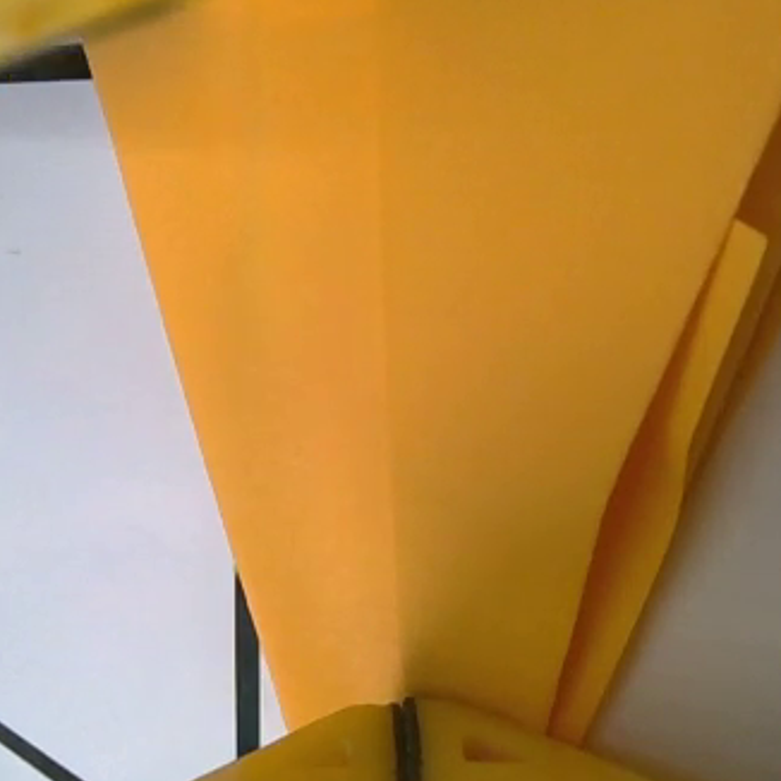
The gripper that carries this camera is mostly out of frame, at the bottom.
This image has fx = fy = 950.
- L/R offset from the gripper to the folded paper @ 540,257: Right by 0.9 centimetres
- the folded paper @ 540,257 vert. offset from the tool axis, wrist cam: Up by 5.0 centimetres
